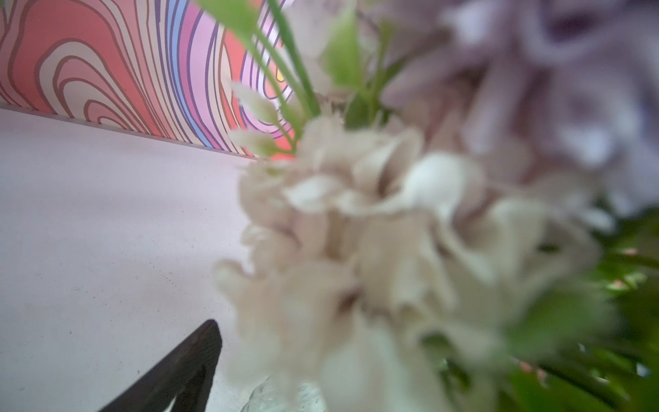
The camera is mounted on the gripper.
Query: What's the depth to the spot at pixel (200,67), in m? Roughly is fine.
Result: 0.43m.
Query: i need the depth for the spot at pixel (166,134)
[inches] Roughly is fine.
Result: 19in.
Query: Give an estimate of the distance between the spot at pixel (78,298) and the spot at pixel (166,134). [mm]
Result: 338mm.
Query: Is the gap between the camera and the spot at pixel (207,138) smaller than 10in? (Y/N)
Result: N.
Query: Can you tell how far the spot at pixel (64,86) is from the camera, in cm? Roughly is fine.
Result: 36cm.
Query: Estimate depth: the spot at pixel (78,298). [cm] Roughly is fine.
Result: 23cm.
